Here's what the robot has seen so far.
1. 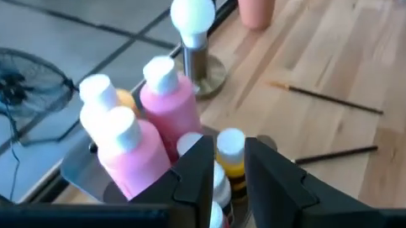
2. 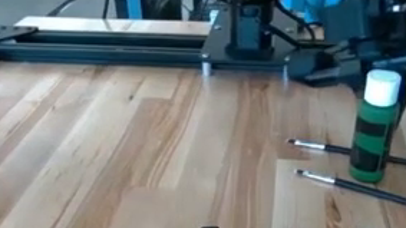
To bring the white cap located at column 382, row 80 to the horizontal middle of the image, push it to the left.
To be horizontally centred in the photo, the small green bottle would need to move left.
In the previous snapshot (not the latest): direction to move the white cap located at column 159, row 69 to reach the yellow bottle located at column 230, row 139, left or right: right
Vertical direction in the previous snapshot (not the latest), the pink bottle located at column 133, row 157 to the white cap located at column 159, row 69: up.
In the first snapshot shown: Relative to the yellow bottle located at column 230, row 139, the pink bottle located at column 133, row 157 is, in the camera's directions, 7.6cm left, 0.8cm down and 4.5cm back.
